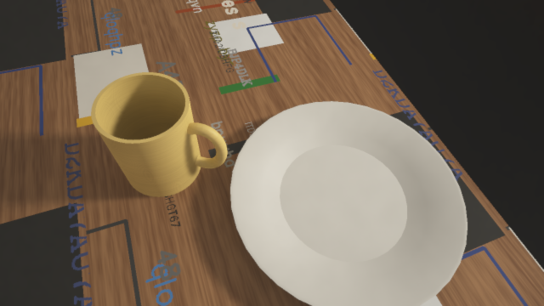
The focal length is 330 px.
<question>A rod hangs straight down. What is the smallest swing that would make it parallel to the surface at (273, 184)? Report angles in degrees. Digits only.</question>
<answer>70</answer>
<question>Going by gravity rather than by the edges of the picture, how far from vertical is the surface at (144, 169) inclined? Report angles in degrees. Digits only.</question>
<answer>0</answer>
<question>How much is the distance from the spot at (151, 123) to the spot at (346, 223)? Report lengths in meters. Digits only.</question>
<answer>0.216</answer>
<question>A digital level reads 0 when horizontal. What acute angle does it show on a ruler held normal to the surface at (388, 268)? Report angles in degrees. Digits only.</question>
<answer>70</answer>
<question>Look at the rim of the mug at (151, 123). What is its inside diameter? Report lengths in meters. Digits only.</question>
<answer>0.069</answer>
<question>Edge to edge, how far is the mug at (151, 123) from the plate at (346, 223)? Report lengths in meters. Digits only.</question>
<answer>0.012</answer>
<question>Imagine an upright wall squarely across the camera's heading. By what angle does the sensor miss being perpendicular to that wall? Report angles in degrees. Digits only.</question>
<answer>34</answer>
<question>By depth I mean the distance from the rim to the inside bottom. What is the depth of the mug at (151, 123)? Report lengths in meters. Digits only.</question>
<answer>0.087</answer>
